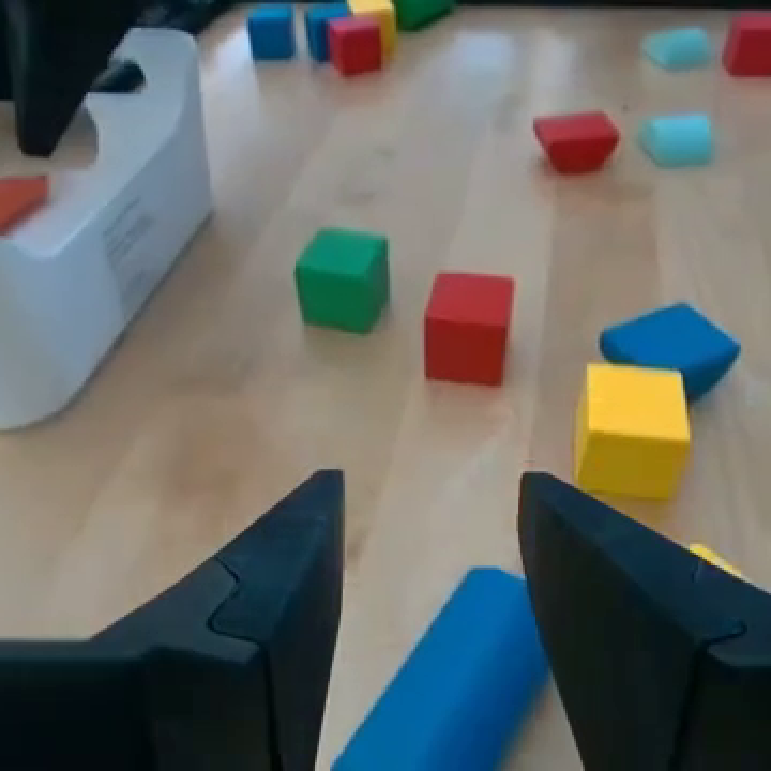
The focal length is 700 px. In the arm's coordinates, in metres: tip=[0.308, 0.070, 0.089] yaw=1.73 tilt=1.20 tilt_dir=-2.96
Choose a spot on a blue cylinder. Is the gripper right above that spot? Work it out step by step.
Blue cylinder: at (450, 664)
Where the gripper would land: (433, 702)
Gap right in the picture ≈ 0.004 m
Gap up in the picture ≈ 0.008 m
Picture right, in the arm's axes = (cos(yaw), sin(yaw)) = (cos(1.73), sin(1.73)) = (-0.159, 0.987)
Picture up, in the arm's axes = (-sin(yaw), cos(yaw)) = (-0.987, -0.159)
Move = gap right × picture right + gap up × picture up = 0.004 × (-0.159, 0.987) + 0.008 × (-0.987, -0.159) = (-0.009, 0.003) m
Target = tip + move = (0.308, 0.070) + (-0.009, 0.003) = (0.299, 0.073) m
Length of the move = √((-0.009)² + 0.003²) = 0.009 m
Lined up (within 0.02 m)? 0.009 < 0.02, so yes
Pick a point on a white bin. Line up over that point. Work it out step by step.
White bin: at (118, 223)
Where the gripper would land: (433, 702)
Gap right in the picture ≈ -0.114 m
Gap up in the picture ≈ 0.182 m
Picture right, in the arm's axes = (cos(yaw), sin(yaw)) = (cos(1.73), sin(1.73)) = (-0.159, 0.987)
Picture up, in the arm's axes = (-sin(yaw), cos(yaw)) = (-0.987, -0.159)
Move = gap right × picture right + gap up × picture up = -0.114 × (-0.159, 0.987) + 0.182 × (-0.987, -0.159) = (-0.162, -0.141) m
Target = tip + move = (0.308, 0.070) + (-0.162, -0.141) = (0.146, -0.071) m
Length of the move = √((-0.162)² + (-0.141)²) = 0.215 m
Lined up before moving (within 0.02 m)? 0.215 ≥ 0.02, so no
